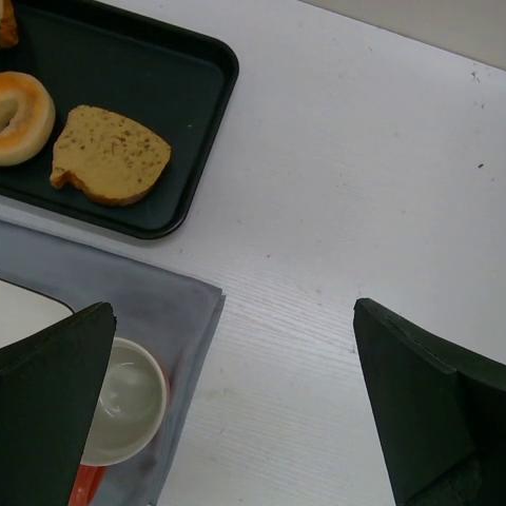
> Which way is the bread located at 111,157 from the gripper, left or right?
Left.
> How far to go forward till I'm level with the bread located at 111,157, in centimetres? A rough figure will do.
25 cm.
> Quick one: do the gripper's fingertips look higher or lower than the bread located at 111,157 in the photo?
Lower.
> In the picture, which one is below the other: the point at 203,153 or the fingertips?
The fingertips.
